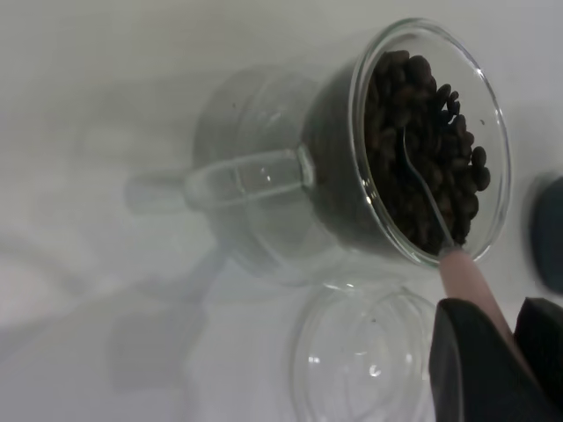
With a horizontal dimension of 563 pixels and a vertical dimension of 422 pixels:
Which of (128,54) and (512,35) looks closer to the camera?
(128,54)

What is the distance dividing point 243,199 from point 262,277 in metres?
0.04

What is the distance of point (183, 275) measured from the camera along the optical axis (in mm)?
213

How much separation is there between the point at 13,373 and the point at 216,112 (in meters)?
0.13

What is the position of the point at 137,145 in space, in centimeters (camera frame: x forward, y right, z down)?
(20.9, -5.8, -2.8)

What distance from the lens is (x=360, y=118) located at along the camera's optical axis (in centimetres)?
17.1

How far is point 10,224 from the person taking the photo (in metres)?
0.18

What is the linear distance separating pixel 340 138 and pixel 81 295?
0.10 meters

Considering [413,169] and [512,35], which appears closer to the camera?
[413,169]

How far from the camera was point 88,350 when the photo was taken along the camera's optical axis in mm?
188

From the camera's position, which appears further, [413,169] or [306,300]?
[306,300]

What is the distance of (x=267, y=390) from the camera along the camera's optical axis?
23.0cm

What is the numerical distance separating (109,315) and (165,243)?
3.4 cm

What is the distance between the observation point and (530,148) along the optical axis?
0.39 meters

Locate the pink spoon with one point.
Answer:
(465, 282)

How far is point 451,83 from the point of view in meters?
0.22

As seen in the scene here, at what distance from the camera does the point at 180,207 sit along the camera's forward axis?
8.52 inches

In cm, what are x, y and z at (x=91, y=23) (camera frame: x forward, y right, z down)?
(20.6, -7.4, -7.4)
